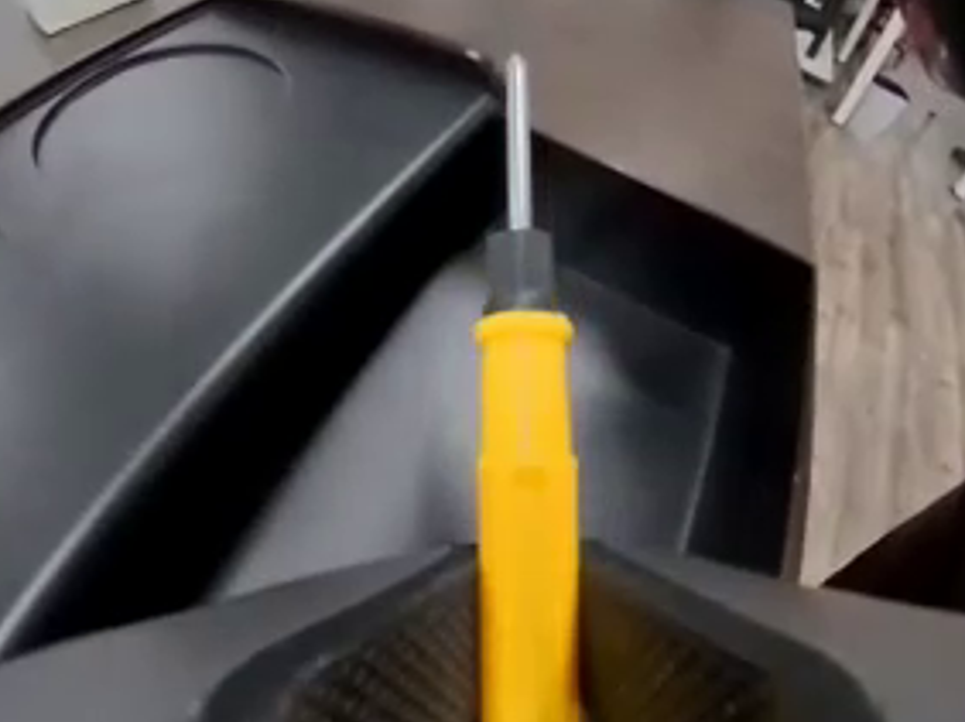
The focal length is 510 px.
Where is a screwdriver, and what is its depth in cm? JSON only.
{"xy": [532, 521], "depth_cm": 10.2}
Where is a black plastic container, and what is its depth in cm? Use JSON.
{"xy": [189, 217], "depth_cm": 11.6}
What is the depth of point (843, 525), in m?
0.884
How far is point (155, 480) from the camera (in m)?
0.081
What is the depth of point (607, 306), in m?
0.200
